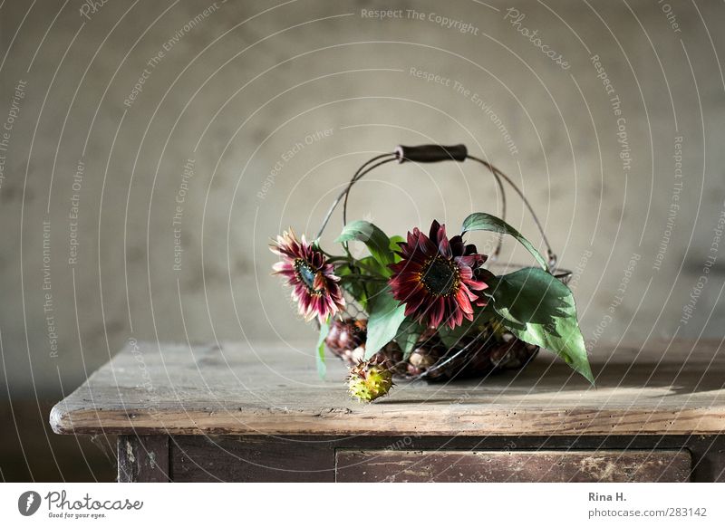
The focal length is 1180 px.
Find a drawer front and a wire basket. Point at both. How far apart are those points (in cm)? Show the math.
Drawer front: pixel (512, 466), depth ≈ 132.3 cm
Wire basket: pixel (431, 342), depth ≈ 143.8 cm
Gap across the image ≈ 15.6 cm
Depth gap = 143.8 − 132.3 = 11.5 cm
Distance = √(gap across the image² + depth gap²) = √(15.6² + 11.5²) = 19.4 cm
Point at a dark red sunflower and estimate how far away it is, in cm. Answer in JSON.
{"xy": [438, 278], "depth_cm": 136.3}
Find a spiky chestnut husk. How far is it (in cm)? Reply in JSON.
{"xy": [370, 379], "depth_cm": 134.4}
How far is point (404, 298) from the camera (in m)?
1.36
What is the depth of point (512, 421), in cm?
130.5
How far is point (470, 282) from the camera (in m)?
1.34
